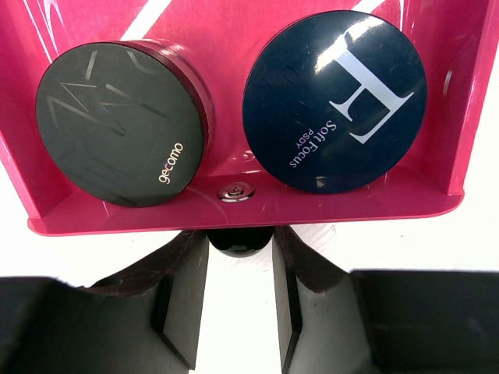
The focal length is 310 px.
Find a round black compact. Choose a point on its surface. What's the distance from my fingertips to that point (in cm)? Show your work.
Where the fingertips would meet: pixel (239, 224), depth ≈ 14.9 cm
Round black compact: pixel (117, 124), depth ≈ 10.9 cm
Ahead = object depth - fingertip depth = 10.9 - 14.9 = -4.0 cm
Right of the fingertips ≈ -4.2 cm
Down from the fingertips ≈ -4.0 cm
Distance = √(ahead² + right² + down²) = √((-4.0)² + (-4.2)² + (-4.0)²) = 7.0 cm
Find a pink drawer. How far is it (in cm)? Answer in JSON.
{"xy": [234, 22], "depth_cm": 13.3}
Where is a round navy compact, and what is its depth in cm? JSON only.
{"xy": [334, 101], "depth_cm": 10.3}
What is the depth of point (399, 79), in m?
0.10
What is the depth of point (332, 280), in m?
0.07
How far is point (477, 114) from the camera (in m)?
0.10
